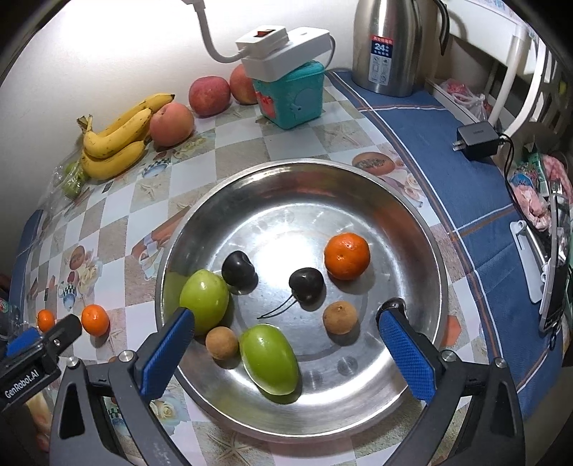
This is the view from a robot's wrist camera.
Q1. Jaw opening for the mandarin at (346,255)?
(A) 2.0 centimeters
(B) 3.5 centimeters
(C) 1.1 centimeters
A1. (B) 3.5 centimeters

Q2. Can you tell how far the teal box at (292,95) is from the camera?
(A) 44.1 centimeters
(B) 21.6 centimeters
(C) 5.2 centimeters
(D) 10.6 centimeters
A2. (B) 21.6 centimeters

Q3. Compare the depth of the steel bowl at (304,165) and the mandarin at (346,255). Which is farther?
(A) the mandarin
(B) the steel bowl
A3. (B) the steel bowl

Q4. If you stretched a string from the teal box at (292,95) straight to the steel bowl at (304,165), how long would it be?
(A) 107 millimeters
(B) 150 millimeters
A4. (A) 107 millimeters

